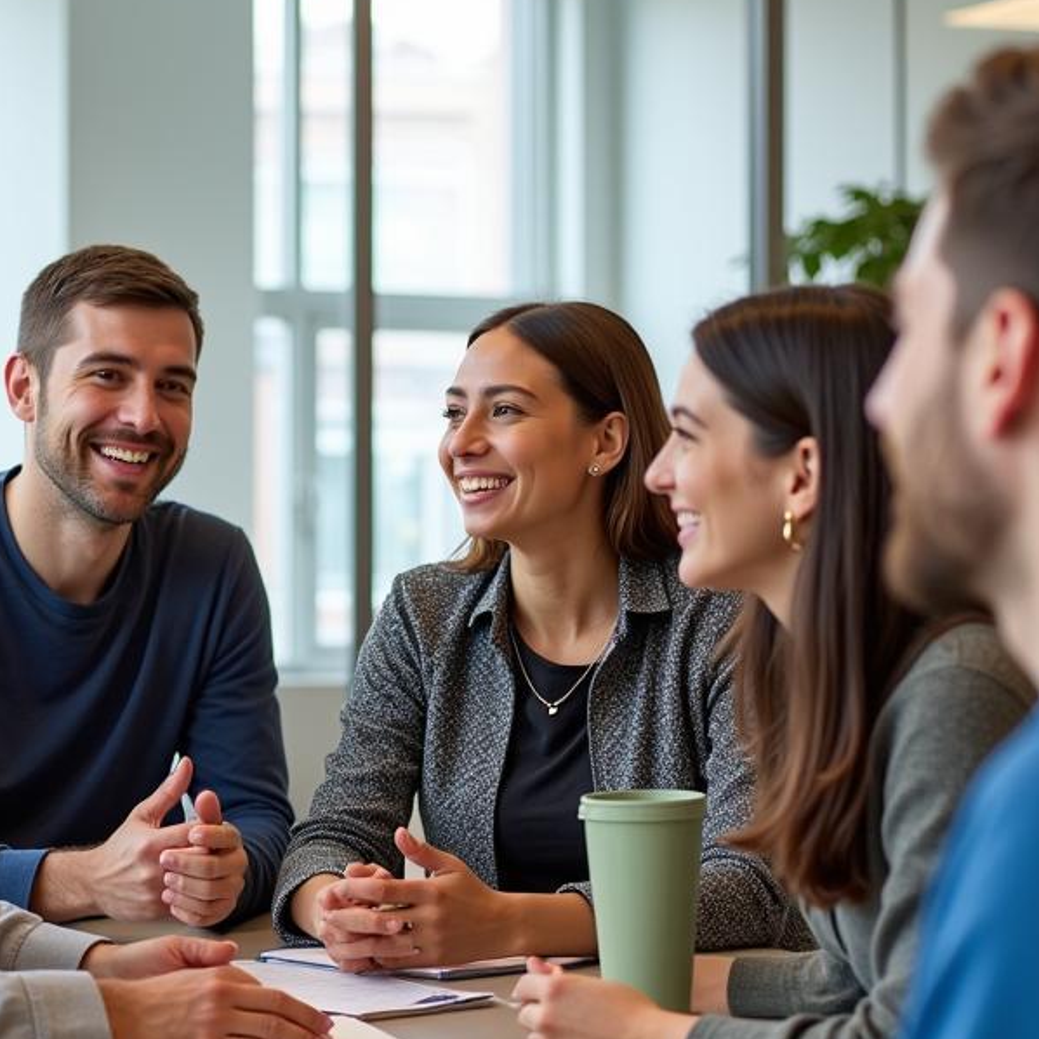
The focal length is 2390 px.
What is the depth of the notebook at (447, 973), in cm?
223.6
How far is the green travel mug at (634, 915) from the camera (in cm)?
190.3
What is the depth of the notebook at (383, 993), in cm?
211.3
